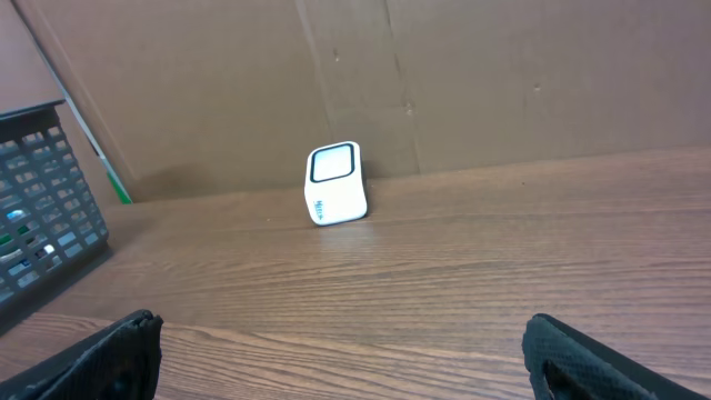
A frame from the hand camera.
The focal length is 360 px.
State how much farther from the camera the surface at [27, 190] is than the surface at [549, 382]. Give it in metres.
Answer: The surface at [27, 190] is more remote from the camera than the surface at [549, 382] by 0.461m.
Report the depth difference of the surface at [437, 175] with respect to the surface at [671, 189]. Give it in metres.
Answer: Relative to the surface at [671, 189], the surface at [437, 175] is further back by 0.208m.
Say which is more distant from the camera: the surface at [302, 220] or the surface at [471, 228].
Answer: Between the surface at [302, 220] and the surface at [471, 228], the more distant from the lens is the surface at [302, 220].
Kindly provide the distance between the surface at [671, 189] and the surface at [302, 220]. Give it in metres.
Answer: The estimated distance from the surface at [302, 220] to the surface at [671, 189] is 0.488m.
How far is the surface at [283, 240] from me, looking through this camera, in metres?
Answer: The camera sees the surface at [283, 240] at a depth of 0.550m.
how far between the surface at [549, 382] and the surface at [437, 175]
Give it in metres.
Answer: The actual distance between the surface at [549, 382] and the surface at [437, 175] is close to 0.552m.
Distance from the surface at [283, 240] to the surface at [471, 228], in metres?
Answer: distance from the surface at [471, 228] to the surface at [283, 240] is roughly 0.274m
